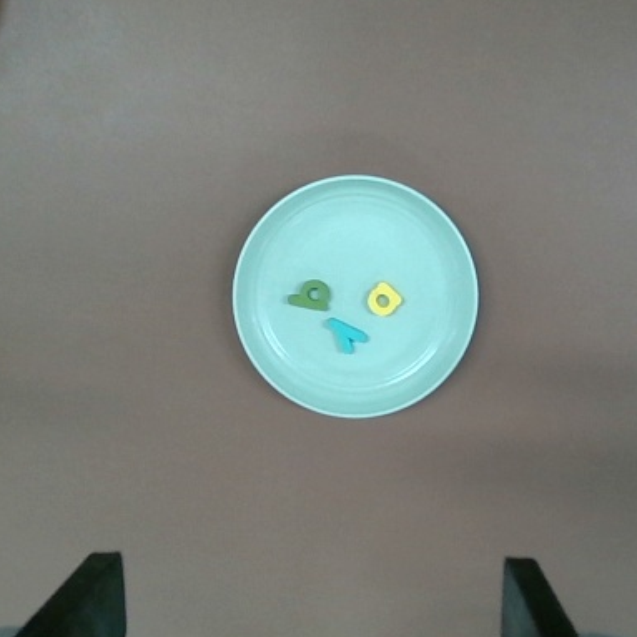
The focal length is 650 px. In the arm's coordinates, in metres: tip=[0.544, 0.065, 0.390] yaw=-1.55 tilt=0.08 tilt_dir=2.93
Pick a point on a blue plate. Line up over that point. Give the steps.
Blue plate: pixel (351, 346)
Spot straight below the gripper: (352, 318)
Offset right in the picture ≈ -0.001 m
Offset up in the picture ≈ -0.023 m
Picture right, in the arm's axes = (cos(yaw), sin(yaw)) = (cos(-1.55), sin(-1.55)) = (0.021, -1.000)
Picture up, in the arm's axes = (-sin(yaw), cos(yaw)) = (1.000, 0.021)
Move = offset right × picture right + offset up × picture up = -0.001 × (0.021, -1.000) + (-0.023) × (1.000, 0.021) = (-0.023, 0.001) m
New position = tip + move = (0.544, 0.065) + (-0.023, 0.001) = (0.521, 0.066) m
Distance to move = √((-0.023)² + 0.001²) = 0.023 m
Already lined up (within 0.02 m)? 0.023 ≥ 0.02, so no
